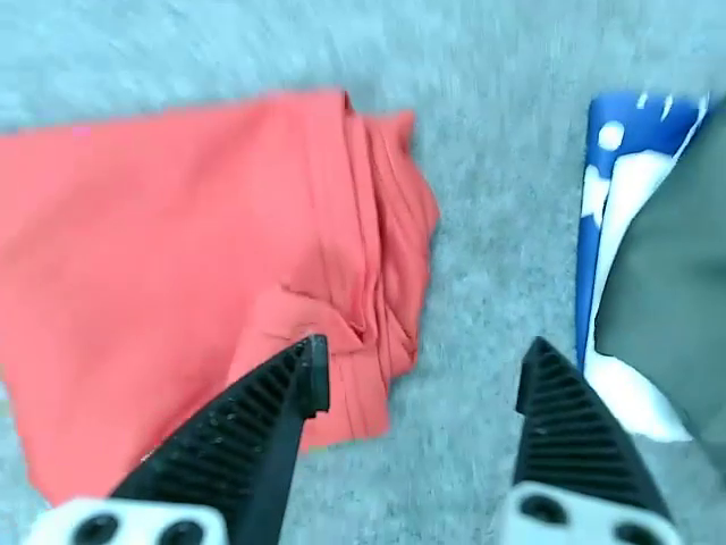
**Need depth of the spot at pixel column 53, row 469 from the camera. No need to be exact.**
23 centimeters from the camera.

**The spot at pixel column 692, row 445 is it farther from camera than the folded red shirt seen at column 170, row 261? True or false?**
true

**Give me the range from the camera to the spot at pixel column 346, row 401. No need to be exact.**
Around 25 centimeters.

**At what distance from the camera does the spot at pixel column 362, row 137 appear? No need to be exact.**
That's 24 centimeters.

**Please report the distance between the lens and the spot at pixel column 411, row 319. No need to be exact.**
It's roughly 25 centimeters from the lens.

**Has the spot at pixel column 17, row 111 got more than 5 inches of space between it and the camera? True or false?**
true

